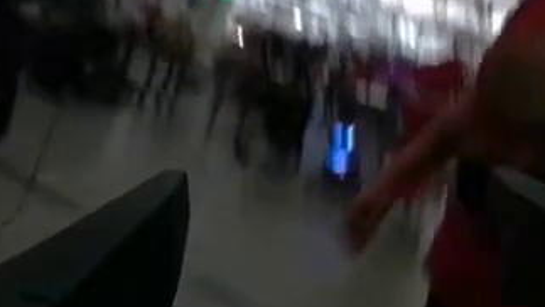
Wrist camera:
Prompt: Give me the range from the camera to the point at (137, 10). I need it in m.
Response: About 3.85 metres.

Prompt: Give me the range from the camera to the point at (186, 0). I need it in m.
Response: About 3.82 metres.

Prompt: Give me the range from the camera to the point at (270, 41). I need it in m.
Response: About 3.76 metres.

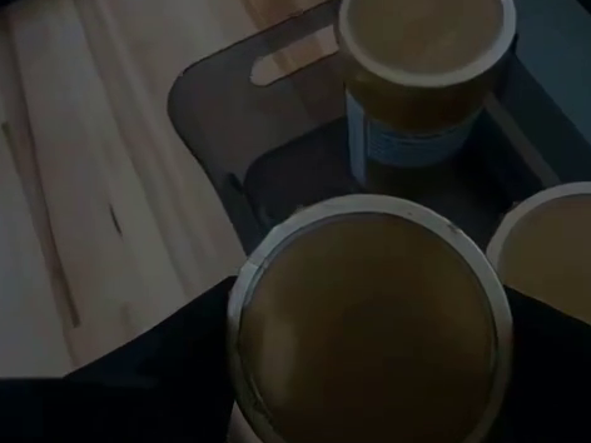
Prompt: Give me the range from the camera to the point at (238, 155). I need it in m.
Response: About 0.25 metres.

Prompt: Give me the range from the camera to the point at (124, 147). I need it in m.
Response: About 0.27 metres.

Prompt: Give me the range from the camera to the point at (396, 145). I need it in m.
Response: About 0.16 metres.

